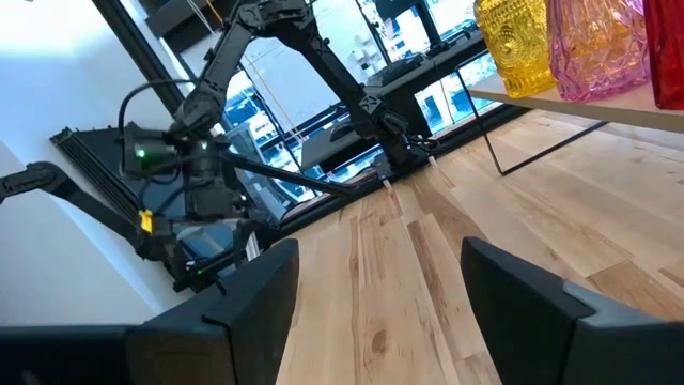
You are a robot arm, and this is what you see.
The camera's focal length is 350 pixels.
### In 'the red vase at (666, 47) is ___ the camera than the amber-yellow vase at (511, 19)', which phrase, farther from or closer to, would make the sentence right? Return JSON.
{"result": "closer to"}

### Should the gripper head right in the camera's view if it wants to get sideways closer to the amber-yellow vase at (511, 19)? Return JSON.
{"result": "yes"}

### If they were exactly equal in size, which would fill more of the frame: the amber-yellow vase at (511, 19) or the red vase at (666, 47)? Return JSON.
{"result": "the red vase"}

